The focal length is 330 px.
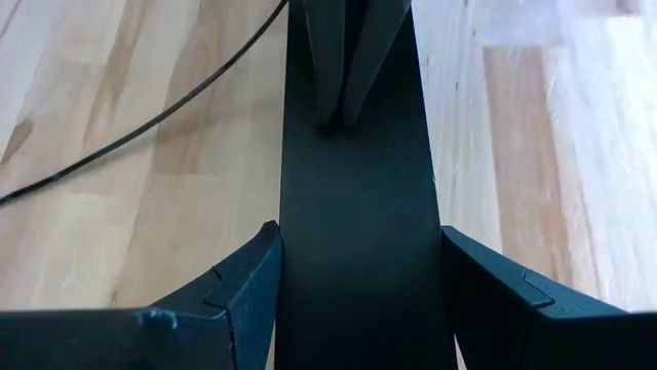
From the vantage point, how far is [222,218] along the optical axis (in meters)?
0.164

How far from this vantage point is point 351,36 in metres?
0.101

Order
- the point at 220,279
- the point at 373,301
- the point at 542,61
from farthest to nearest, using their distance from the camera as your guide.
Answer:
the point at 542,61 > the point at 373,301 > the point at 220,279

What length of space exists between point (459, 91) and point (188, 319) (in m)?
0.171

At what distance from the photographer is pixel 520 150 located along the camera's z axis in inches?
6.42

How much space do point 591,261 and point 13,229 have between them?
27.9 cm

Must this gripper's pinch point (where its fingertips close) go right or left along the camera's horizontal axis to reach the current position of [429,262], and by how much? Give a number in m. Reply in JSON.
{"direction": "right", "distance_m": 0.018}

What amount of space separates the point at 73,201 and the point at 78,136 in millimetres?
39

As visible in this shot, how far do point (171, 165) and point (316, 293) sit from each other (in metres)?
0.122

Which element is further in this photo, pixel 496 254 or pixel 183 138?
pixel 183 138

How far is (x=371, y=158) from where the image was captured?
0.107m

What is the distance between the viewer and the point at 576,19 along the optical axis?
0.184 m

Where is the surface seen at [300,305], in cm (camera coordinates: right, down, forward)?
(-0.8, 3.2, 9.0)

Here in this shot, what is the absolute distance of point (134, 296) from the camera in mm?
155

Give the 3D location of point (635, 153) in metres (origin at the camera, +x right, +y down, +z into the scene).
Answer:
(0.147, -0.015, 0.158)

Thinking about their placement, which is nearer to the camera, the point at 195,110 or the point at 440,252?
the point at 440,252

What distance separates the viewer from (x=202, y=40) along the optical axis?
0.200 meters

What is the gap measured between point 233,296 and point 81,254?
147 millimetres

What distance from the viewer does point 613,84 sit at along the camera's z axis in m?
0.170

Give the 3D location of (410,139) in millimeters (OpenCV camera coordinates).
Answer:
(26, -15, 109)

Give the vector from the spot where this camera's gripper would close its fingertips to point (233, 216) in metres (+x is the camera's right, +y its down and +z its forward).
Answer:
(-0.058, -0.003, 0.054)

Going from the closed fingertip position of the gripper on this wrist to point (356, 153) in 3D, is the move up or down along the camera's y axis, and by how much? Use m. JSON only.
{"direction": "up", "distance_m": 0.029}

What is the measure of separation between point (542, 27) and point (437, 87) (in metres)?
0.072

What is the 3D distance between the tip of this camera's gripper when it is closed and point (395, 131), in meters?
0.038

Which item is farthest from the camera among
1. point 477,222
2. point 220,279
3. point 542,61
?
point 542,61

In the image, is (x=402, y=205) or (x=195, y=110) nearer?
(x=402, y=205)

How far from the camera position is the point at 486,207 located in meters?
0.156
